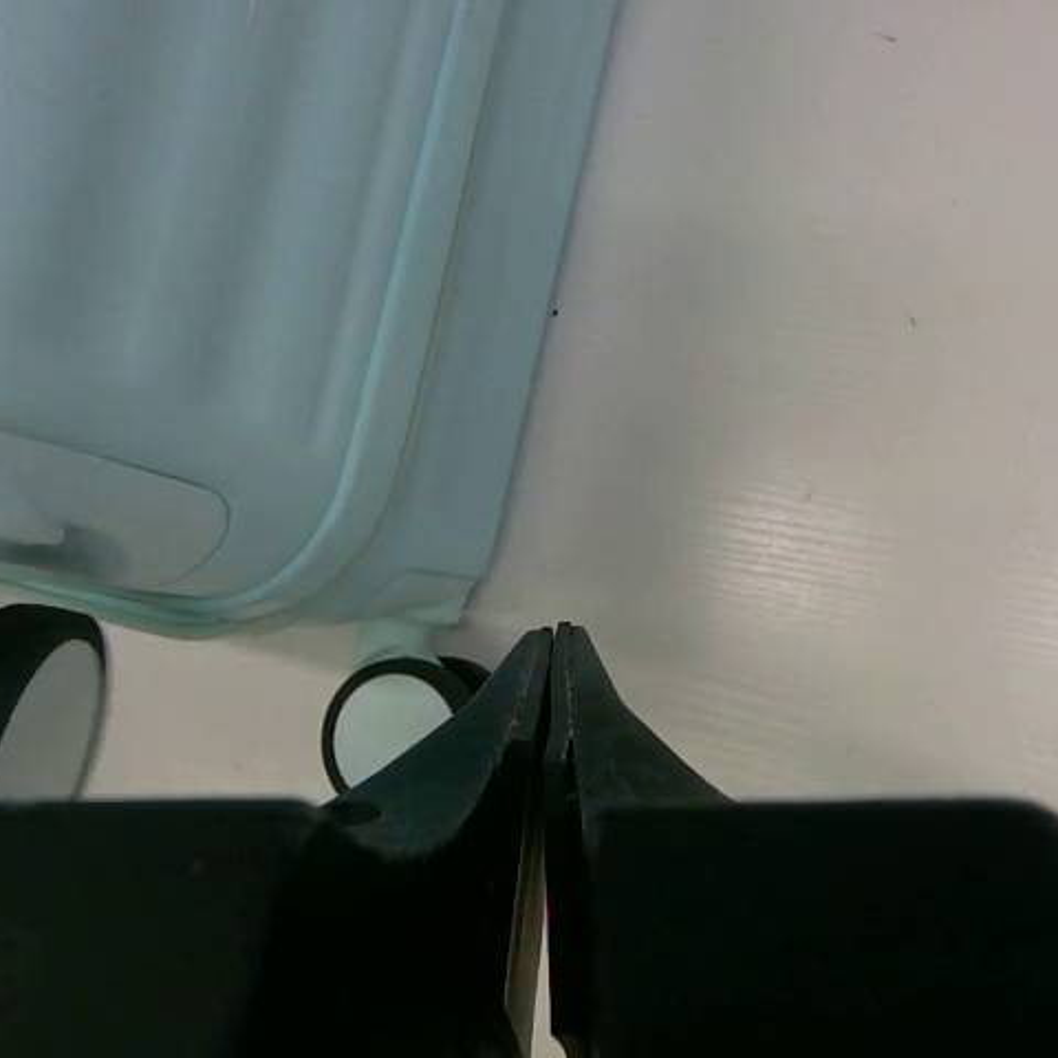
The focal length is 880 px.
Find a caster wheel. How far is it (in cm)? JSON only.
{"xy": [393, 699], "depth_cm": 29.5}
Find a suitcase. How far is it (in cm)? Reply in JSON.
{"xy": [217, 254], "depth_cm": 19.6}
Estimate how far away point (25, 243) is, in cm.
16.0
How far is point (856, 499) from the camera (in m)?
0.29
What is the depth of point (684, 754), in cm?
29.8
